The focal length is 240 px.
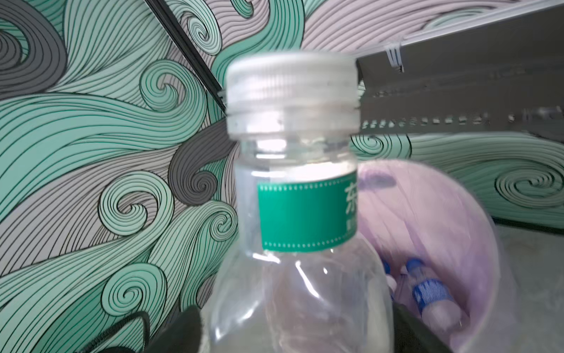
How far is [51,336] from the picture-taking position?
54.9cm

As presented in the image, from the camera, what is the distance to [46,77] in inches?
20.19

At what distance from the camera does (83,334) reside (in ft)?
1.923

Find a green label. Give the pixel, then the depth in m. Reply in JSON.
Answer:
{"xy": [297, 210], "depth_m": 0.073}

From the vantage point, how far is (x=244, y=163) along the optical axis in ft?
0.263

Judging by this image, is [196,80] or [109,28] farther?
[196,80]

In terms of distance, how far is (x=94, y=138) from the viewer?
1.884 ft

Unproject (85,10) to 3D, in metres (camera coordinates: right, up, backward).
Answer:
(-0.426, 0.336, -0.546)

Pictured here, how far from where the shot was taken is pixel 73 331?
1.883 ft

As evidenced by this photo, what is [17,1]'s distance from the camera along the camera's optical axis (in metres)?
0.479

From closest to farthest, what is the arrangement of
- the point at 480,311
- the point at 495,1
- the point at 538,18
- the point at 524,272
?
the point at 480,311 < the point at 538,18 < the point at 495,1 < the point at 524,272

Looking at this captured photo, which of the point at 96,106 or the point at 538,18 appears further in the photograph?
the point at 96,106

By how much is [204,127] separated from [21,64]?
0.379 metres

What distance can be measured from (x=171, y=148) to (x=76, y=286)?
37.1 centimetres

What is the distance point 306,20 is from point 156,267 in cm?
69.6

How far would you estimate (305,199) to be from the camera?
0.073m

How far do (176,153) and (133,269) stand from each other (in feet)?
1.020

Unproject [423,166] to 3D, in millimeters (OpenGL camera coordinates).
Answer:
(183, 12, -299)
